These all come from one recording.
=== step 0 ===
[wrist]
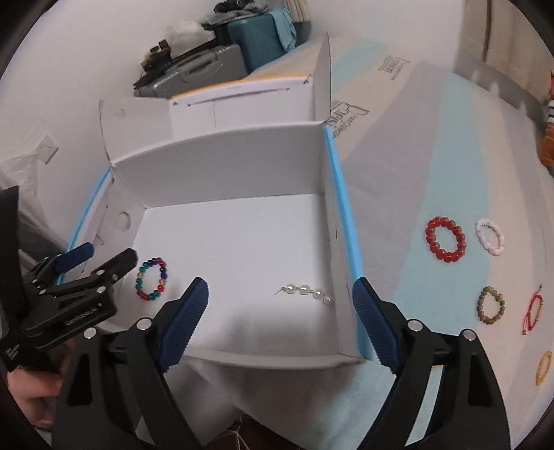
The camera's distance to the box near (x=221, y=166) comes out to 27.5cm.
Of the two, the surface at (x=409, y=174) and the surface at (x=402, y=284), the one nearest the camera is the surface at (x=402, y=284).
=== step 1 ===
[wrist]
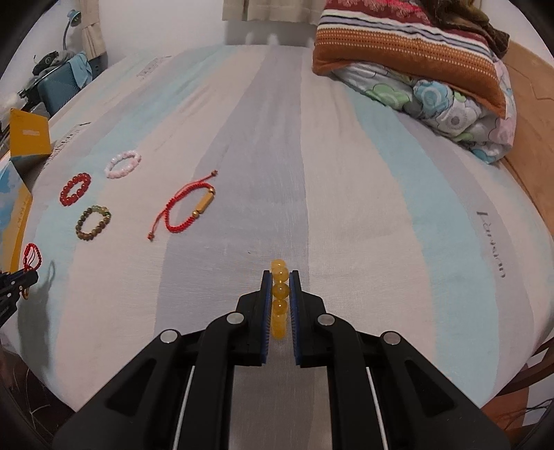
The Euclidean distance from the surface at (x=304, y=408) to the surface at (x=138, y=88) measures 91.4cm.
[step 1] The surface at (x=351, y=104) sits 49.9cm from the camera.
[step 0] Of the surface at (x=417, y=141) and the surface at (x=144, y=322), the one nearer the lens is the surface at (x=144, y=322).
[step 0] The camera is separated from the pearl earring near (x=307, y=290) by 23.9cm.
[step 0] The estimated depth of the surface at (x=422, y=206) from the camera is 28.0cm.
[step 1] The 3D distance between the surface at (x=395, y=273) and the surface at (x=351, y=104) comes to 48.7cm.
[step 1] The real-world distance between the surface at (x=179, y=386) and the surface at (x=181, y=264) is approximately 16.5cm.
